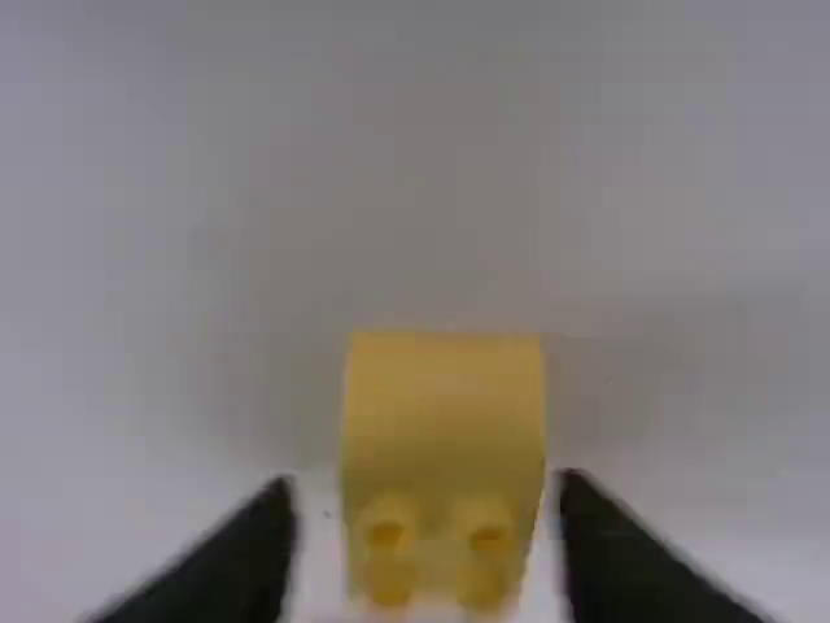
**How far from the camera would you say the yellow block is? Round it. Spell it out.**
seven centimetres

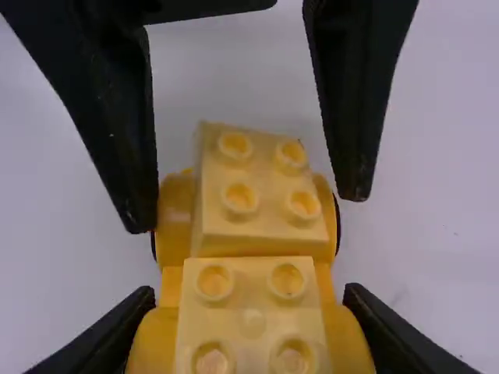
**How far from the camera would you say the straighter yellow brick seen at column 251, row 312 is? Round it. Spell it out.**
seven centimetres

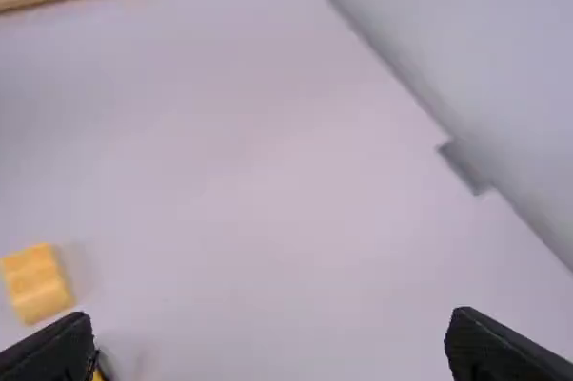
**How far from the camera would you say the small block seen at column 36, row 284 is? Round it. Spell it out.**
twenty-five centimetres

